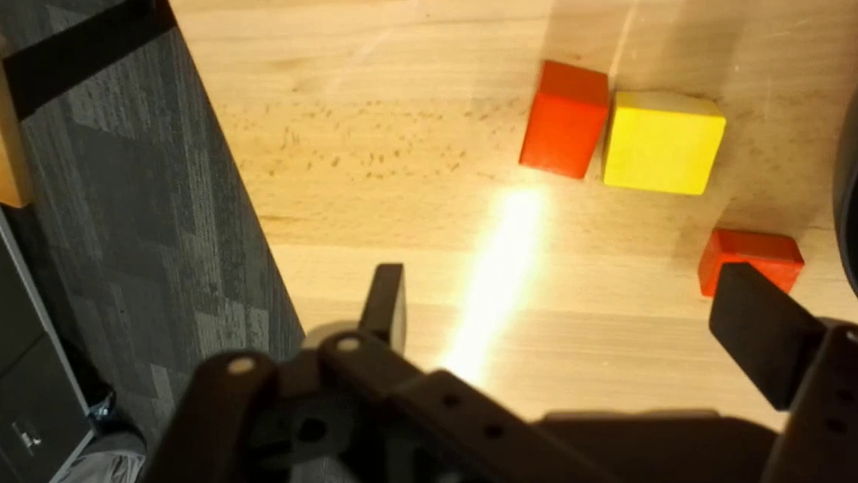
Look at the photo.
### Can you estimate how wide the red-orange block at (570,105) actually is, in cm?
2.8 centimeters

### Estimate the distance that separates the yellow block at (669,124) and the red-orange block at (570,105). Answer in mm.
37 millimeters

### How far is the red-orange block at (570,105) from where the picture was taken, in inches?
8.1 inches

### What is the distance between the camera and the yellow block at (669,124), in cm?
20.5 centimeters

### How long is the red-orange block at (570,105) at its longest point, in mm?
43 millimeters

